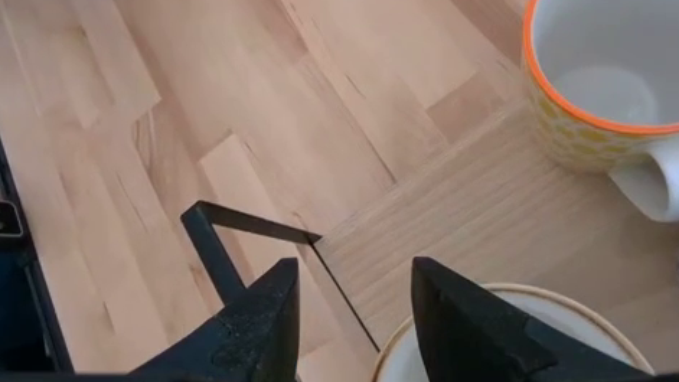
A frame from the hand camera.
Of the two, the spot at pixel column 180, row 113 and the spot at pixel column 629, row 95, the one nearest the camera is the spot at pixel column 629, row 95.
Of the yellow patterned mug at pixel column 645, row 54 and the spot at pixel column 56, row 75, the one in front from the camera's view is the yellow patterned mug at pixel column 645, row 54.
The actual distance between the spot at pixel column 658, row 299 and the yellow patterned mug at pixel column 645, row 54 is close to 12.7 centimetres.
Between the spot at pixel column 23, row 154 and the spot at pixel column 658, row 299, the object deeper in the scene is the spot at pixel column 23, row 154.
